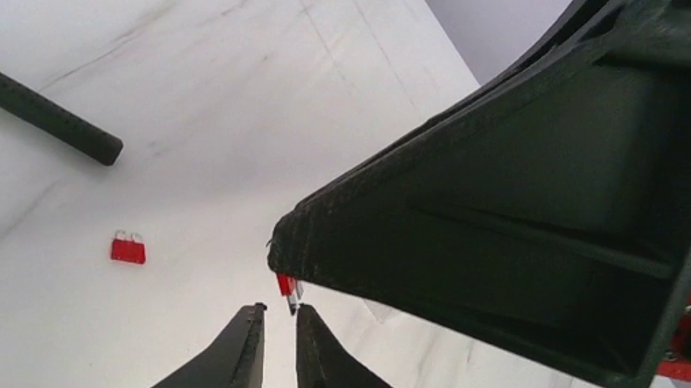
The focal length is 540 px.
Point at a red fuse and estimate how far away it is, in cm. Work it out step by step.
Location: (126, 249)
Endpoints: (111, 244), (145, 250)
Apparent size = sqrt((145 - 111)^2 + (250 - 244)^2) = 35 px
True size: about 1.9 cm
Depth = focal length * true size / apparent size = 540 * 1.9 / 35 = 29.3 cm
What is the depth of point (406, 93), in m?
0.561
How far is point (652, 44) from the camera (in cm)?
9.2
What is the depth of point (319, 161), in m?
0.429
